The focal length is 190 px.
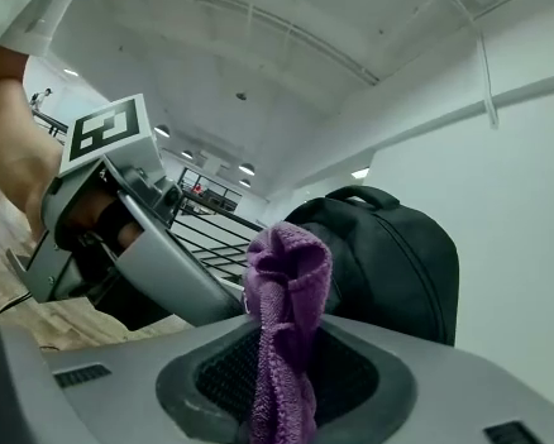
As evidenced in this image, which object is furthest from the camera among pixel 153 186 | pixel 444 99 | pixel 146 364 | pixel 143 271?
pixel 444 99

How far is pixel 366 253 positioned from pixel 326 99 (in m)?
3.47

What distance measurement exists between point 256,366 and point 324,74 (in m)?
3.29

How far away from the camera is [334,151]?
2.40 m

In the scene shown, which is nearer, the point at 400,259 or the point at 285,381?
the point at 285,381

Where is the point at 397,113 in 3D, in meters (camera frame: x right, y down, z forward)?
(1.004, -0.922, 1.303)

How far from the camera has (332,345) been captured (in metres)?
0.08

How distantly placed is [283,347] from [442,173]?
1.13 metres

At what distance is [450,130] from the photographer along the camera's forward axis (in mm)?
780

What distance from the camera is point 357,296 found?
0.15m

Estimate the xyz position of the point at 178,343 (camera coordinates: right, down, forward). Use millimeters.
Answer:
(-43, 52, 70)

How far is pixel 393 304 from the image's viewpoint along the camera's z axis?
0.441 ft

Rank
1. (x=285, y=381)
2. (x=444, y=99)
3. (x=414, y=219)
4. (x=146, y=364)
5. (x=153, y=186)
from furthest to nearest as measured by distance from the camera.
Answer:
(x=444, y=99)
(x=414, y=219)
(x=153, y=186)
(x=285, y=381)
(x=146, y=364)

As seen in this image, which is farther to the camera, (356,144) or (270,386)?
(356,144)

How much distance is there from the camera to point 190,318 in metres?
0.12

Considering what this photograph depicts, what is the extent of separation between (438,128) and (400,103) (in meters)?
0.63

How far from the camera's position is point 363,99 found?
2201 mm

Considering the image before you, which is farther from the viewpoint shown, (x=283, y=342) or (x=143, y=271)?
(x=143, y=271)

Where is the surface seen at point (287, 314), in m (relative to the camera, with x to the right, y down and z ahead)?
(0.005, 0.049, 0.095)

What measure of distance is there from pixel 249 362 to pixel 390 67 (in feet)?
8.98

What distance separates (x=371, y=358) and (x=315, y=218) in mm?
226

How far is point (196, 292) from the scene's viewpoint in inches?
4.71

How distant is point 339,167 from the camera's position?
2.24 metres
